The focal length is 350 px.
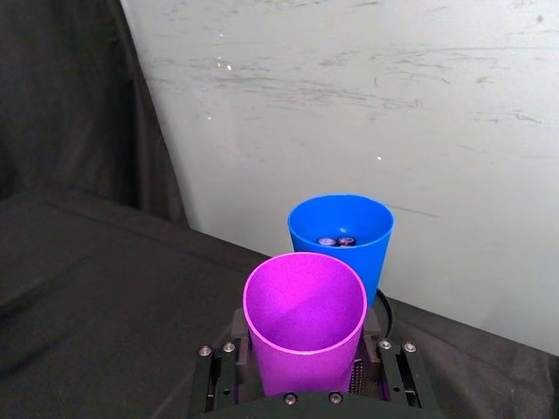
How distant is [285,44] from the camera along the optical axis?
585mm

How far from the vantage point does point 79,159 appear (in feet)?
2.418

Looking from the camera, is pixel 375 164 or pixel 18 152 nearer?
pixel 375 164

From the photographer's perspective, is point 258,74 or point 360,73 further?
point 258,74

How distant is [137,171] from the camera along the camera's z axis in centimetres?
87.8

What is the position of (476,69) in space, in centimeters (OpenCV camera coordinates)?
(25.8, -18.3, 44.4)

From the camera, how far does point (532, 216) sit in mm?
492

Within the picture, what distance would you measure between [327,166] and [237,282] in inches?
12.82

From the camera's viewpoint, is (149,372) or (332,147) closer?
(149,372)

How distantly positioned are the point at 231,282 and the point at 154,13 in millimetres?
623

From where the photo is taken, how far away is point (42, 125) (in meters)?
0.666

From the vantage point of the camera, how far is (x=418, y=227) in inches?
23.97

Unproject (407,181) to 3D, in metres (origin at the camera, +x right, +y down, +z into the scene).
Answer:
(0.217, -0.049, 0.577)

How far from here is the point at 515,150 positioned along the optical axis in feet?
1.518

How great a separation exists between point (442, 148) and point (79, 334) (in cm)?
53.8

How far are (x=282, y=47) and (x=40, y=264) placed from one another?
20.02 inches

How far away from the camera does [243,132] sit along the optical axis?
0.741 m

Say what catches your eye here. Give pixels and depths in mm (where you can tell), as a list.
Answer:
- purple cup [305,322]
- blue cup [341,234]: 254 mm
